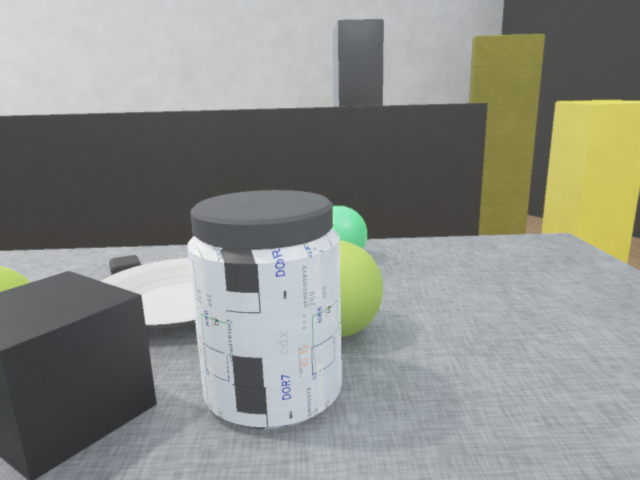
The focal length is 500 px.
Report the depth value at the jar seen at (267, 305). I need it in millimetres.
Answer:
about 238 mm
Range to the spot at (137, 16)? I need it in millimetres.
Answer:
about 2476 mm
From the jar seen at (267, 305), how far is the spot at (57, 456)? I need it in millimetres.
Answer:
about 126 mm
How far from the spot at (215, 232) is the spot at (237, 308)? I need it in millimetres.
Answer:
about 38 mm
How far does the camera sit from the spot at (237, 308)? I need it in millimetres.
Answer:
about 239 mm
